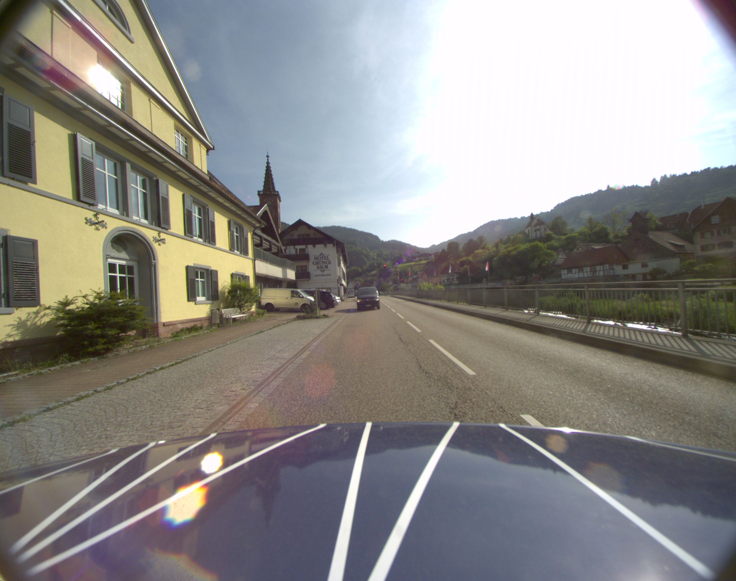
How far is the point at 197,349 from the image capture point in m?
7.81

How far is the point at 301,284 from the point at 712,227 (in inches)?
3271

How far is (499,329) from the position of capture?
10250 millimetres

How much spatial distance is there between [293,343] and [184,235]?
7333 mm

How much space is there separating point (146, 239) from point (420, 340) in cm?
1035

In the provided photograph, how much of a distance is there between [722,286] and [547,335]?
5692 centimetres

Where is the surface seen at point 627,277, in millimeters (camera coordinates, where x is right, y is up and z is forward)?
(52537, 3249, 52551)

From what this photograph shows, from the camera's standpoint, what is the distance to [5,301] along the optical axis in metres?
5.54

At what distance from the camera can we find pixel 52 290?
6409mm

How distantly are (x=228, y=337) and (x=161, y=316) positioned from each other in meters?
2.60

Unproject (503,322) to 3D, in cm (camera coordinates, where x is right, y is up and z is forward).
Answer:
(541, -118, 1045)

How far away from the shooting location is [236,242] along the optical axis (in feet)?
54.2

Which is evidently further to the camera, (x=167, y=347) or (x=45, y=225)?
(x=167, y=347)

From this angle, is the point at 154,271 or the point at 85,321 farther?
the point at 154,271

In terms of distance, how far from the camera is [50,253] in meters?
6.40

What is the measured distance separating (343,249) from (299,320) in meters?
32.3

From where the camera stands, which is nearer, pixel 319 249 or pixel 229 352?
pixel 229 352

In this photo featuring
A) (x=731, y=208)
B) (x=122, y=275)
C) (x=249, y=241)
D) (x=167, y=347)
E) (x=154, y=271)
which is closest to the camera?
(x=167, y=347)

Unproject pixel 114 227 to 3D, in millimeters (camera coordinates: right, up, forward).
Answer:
(-7961, 2047, 8074)

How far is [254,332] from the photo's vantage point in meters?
11.0

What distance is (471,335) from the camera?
9.17m

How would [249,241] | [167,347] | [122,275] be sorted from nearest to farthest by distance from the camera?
[167,347] < [122,275] < [249,241]

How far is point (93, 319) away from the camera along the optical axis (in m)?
6.38
